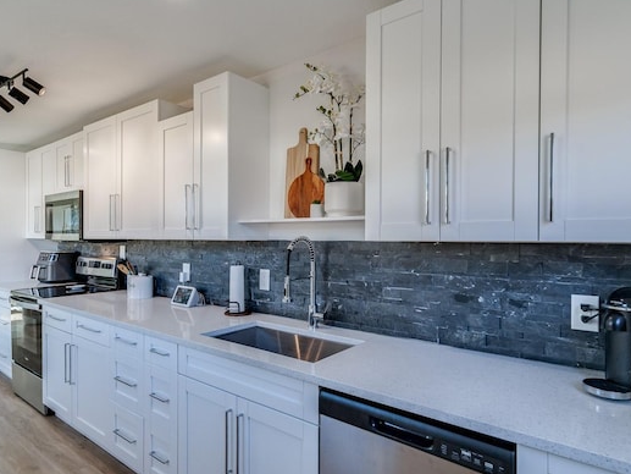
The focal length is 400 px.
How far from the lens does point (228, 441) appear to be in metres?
1.72

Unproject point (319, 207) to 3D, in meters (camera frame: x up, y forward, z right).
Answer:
(0.16, 2.14, 0.02)

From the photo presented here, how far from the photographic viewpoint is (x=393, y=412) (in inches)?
49.0

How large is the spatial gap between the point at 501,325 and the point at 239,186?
5.04ft

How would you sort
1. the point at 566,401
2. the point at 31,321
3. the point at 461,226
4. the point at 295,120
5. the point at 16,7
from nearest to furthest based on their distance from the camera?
the point at 566,401 < the point at 461,226 < the point at 16,7 < the point at 295,120 < the point at 31,321

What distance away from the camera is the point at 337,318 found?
2146mm

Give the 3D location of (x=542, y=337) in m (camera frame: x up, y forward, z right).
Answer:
(-0.38, 1.54, 0.85)

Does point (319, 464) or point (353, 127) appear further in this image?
point (353, 127)

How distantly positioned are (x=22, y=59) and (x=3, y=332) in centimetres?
285

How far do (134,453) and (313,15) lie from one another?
8.19 ft

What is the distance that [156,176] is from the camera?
2752 mm

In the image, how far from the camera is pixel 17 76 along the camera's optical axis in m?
2.47

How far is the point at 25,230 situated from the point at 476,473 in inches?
195

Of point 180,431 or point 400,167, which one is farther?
point 180,431

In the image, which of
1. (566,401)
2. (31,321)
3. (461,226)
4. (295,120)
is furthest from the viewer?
(31,321)

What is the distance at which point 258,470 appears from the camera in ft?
5.36

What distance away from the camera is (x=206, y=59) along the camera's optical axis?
2.32m

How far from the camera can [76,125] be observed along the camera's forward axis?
372cm

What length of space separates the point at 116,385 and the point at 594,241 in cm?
246

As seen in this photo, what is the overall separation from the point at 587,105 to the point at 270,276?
1.77 m

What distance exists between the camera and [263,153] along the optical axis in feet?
8.14

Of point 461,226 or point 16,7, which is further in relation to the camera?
point 16,7

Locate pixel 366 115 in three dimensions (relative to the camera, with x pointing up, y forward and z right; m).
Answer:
(0.51, 1.68, 0.21)
